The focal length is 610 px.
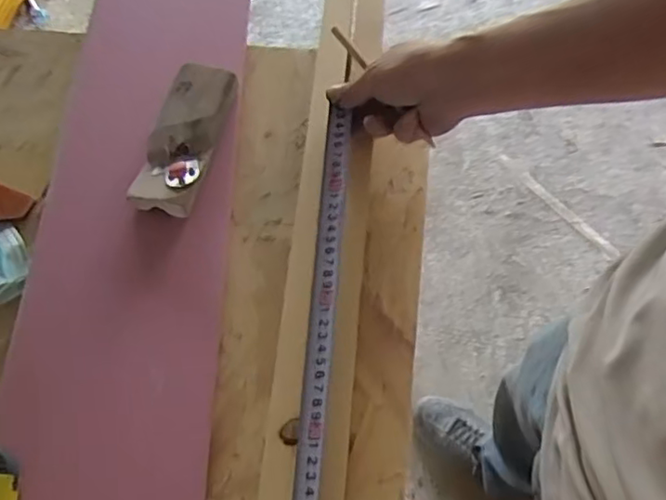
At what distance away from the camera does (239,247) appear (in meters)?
0.53

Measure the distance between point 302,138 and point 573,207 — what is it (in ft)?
3.52

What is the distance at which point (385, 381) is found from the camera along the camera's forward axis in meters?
0.47

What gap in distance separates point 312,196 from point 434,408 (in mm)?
796

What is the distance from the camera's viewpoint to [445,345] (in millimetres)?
1333

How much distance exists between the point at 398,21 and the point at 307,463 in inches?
61.77

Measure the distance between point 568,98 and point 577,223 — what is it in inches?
43.52

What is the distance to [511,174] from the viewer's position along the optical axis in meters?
1.52

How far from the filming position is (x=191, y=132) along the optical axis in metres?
0.55

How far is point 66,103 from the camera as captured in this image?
628 millimetres

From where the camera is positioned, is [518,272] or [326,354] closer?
[326,354]

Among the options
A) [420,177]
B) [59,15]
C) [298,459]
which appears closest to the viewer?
[298,459]

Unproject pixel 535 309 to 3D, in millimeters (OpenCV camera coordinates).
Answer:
(442, 129, 1361)

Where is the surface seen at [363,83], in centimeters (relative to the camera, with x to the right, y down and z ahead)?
(2.5, -13.7, 50.7)

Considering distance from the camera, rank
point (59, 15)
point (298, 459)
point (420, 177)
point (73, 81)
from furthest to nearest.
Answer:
point (59, 15)
point (73, 81)
point (420, 177)
point (298, 459)

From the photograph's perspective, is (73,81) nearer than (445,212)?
Yes

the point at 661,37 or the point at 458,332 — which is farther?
the point at 458,332

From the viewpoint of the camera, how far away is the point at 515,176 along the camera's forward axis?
152.0cm

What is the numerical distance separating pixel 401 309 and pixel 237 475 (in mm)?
180

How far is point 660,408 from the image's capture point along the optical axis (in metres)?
0.24

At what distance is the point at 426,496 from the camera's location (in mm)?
1187

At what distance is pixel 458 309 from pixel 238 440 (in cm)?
97.7

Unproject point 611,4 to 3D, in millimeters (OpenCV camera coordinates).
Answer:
(169, -149, 380)
